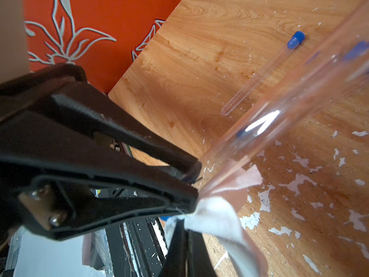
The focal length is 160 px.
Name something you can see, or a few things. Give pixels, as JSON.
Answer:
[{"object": "tissue", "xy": [212, 216]}]

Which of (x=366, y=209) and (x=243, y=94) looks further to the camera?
(x=243, y=94)

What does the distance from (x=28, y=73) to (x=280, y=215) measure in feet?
0.78

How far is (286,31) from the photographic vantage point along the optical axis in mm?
259

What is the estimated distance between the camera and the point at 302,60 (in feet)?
0.74

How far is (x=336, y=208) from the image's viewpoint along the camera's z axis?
15.7 centimetres

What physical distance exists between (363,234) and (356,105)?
128 mm

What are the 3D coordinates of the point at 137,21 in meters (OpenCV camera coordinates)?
(-0.165, -0.384, 0.541)

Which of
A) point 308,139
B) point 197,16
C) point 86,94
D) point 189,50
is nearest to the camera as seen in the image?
point 86,94

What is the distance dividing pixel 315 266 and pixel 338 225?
1.74 inches

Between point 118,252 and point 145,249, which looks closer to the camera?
point 145,249

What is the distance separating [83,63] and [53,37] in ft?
0.30

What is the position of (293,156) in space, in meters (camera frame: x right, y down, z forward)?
(0.137, 0.021, 0.192)

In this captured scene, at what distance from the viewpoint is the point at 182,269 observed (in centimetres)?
6.2

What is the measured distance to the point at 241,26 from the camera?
1.054ft

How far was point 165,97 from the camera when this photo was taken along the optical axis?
37.6 centimetres

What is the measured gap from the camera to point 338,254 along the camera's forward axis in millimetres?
146

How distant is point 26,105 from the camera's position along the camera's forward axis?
62mm
